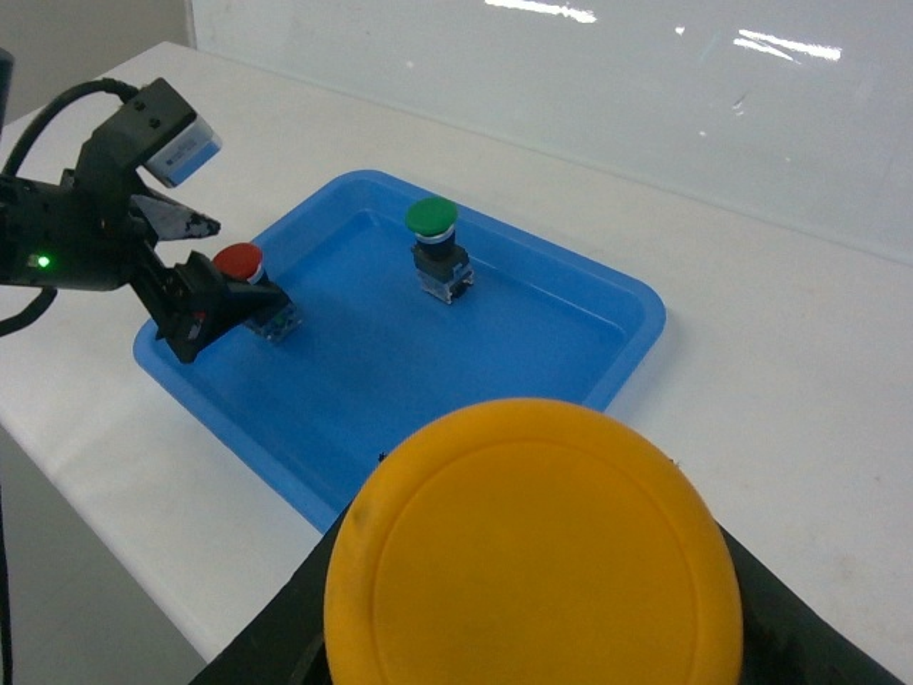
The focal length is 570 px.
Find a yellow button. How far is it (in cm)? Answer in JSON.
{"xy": [532, 548], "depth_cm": 6.2}
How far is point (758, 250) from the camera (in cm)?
43.9
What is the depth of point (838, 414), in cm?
34.8
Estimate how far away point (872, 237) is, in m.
0.430
